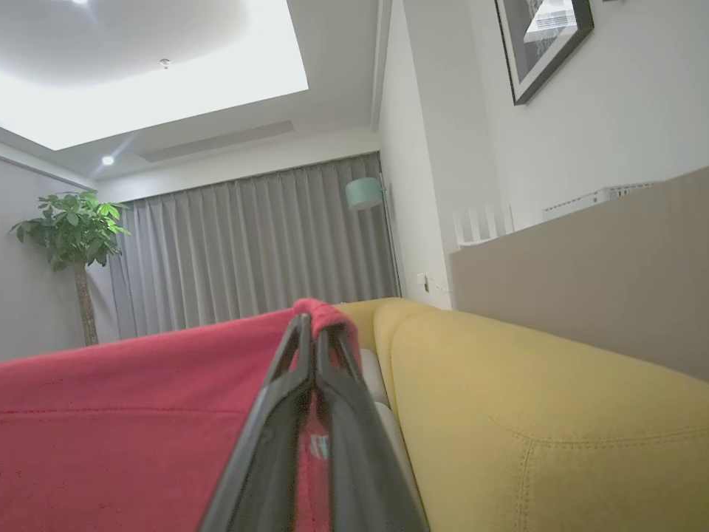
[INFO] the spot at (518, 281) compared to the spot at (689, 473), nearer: the spot at (689, 473)
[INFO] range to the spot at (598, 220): 64.6cm
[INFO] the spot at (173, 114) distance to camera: 281.7cm
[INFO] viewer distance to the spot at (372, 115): 348.4cm
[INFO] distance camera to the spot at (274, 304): 360.3cm
